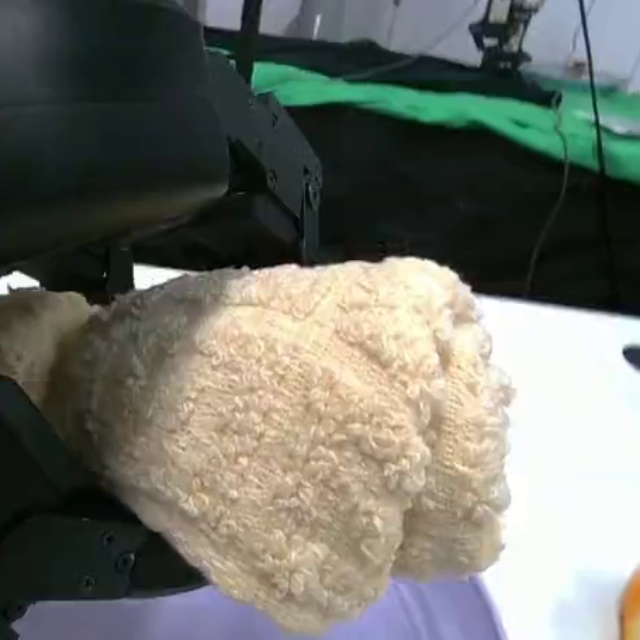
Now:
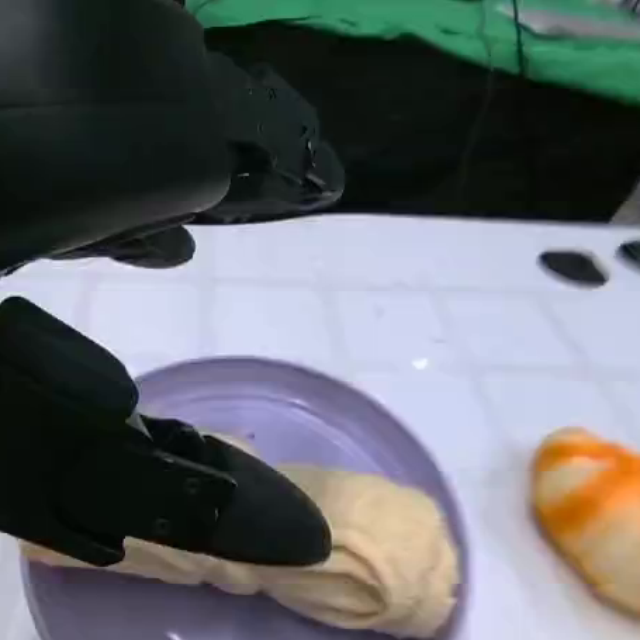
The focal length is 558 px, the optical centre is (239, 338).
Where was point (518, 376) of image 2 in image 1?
[599, 482]
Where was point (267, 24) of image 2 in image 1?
[333, 105]
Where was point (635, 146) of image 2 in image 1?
out of view
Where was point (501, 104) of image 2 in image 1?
[577, 201]
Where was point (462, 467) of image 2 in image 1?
[519, 591]
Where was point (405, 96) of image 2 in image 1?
[472, 185]
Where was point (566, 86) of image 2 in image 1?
out of view
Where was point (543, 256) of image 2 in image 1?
[627, 351]
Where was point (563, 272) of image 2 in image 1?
out of view
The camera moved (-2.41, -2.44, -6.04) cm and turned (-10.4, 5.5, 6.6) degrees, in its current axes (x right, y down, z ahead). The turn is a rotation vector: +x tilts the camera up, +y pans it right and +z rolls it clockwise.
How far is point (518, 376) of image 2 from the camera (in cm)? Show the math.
Match in image 1: (599, 482)
Lens distortion: small
With the camera's turn undone = (599, 482) rotated by (10.4, -5.5, -6.6) degrees = (528, 337)
Parallax in y = 337 - 376 = -39 px
Pixels from centre = 337 - 338 = -1 px
Depth = (focal length · move down - pixels from centre · move ahead) / parallax = (558 · (-2.44) - (-1) · (-6.04)) / (-39) = (-1361.52 - 6.04) / (-39) = -1367.56 / (-39) = 35.1 cm
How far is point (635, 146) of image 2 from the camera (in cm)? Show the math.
Match in image 1: out of view, so can't triangulate
Depth by eye ≈ 71.5 cm
